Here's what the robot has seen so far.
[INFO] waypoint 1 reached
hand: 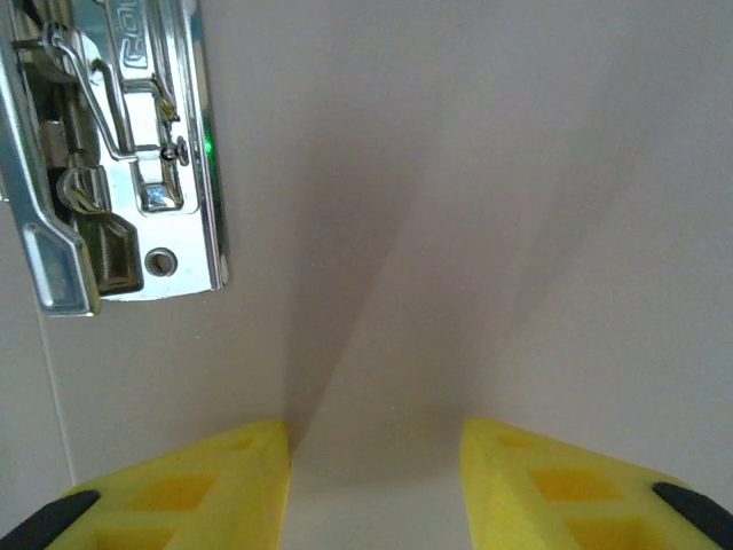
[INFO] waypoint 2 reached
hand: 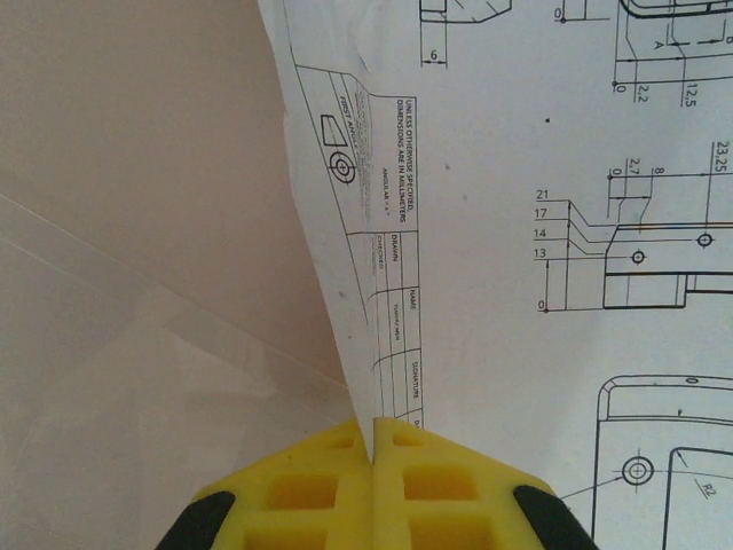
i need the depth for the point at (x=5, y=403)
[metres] 0.121 meters
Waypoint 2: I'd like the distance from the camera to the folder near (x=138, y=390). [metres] 0.119 meters
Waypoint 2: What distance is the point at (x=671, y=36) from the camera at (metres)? 0.103 meters
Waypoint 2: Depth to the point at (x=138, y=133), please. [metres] 0.109 meters
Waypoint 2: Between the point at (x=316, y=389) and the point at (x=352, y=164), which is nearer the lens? the point at (x=352, y=164)
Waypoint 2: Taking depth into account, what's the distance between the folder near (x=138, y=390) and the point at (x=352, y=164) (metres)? 0.084 meters
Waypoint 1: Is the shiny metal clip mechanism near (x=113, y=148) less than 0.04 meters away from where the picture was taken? nope
